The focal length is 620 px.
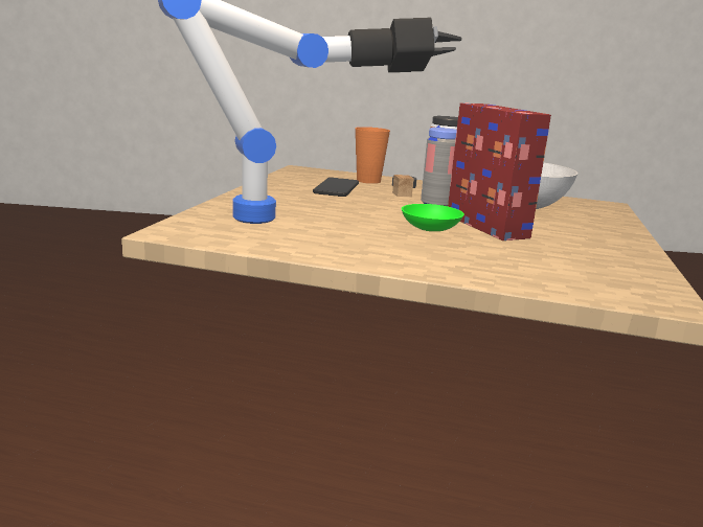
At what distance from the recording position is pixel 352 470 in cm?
152.4

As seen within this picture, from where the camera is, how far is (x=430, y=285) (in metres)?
0.789

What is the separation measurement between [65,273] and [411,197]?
192.8cm

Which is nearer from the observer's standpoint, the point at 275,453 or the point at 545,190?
the point at 545,190

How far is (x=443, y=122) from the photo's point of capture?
1298 millimetres

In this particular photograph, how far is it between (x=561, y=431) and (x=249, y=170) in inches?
48.61

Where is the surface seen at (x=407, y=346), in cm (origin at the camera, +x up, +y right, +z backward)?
(-29.3, 19.7, -219.0)

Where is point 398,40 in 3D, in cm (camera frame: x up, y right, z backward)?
(35.8, 7.5, -99.7)

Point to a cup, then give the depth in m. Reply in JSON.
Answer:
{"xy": [370, 153], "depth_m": 1.335}

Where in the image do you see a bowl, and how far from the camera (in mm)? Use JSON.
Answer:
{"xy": [432, 213], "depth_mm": 1076}

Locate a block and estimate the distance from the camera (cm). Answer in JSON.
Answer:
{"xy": [403, 185], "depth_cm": 125.0}

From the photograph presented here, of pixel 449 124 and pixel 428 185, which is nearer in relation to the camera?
pixel 428 185

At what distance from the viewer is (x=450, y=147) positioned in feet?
3.769

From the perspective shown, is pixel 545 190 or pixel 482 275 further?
pixel 545 190

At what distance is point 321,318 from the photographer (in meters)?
2.374

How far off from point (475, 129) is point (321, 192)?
338mm

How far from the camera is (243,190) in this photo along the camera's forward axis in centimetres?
99.8

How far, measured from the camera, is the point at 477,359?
2132mm

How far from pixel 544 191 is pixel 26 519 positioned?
4.082ft

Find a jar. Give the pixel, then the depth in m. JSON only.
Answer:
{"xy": [438, 165], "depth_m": 1.159}

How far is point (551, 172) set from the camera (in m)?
1.303
